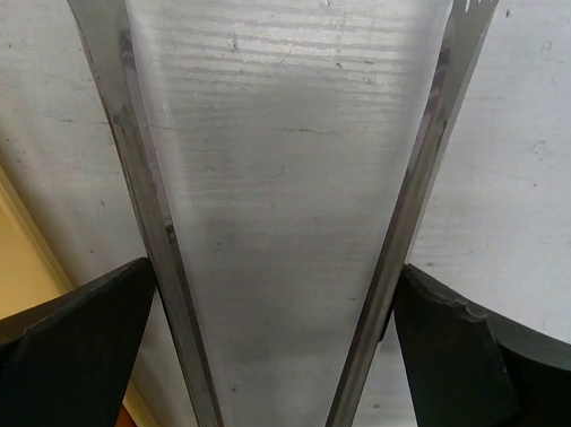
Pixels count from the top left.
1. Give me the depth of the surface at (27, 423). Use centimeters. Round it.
approx. 8 centimeters
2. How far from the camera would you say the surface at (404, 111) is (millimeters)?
approx. 138 millimeters
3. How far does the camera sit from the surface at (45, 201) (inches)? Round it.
approx. 6 inches
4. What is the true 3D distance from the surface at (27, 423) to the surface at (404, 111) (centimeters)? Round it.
approx. 12 centimeters
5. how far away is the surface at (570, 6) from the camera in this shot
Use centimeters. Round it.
approx. 13 centimeters
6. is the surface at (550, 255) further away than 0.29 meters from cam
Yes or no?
no
